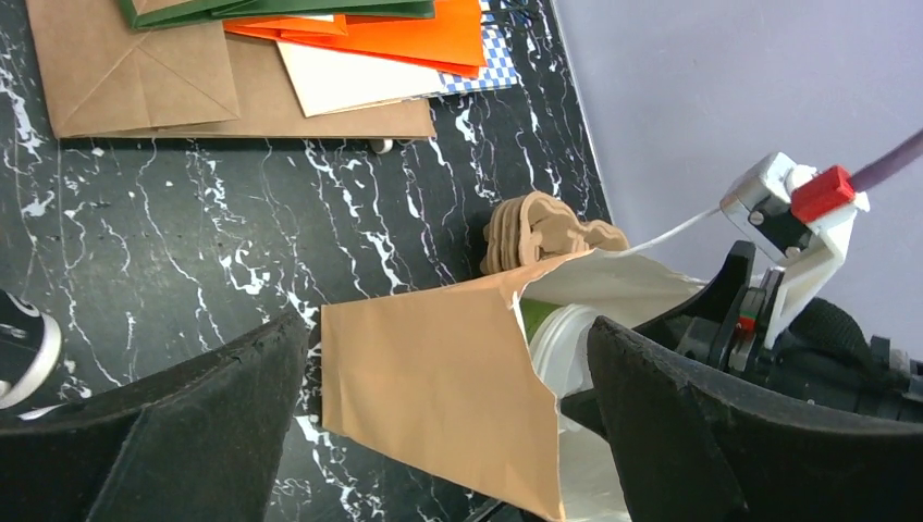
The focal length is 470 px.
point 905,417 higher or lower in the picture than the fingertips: lower
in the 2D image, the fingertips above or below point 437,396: above
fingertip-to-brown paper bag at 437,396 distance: 6 inches
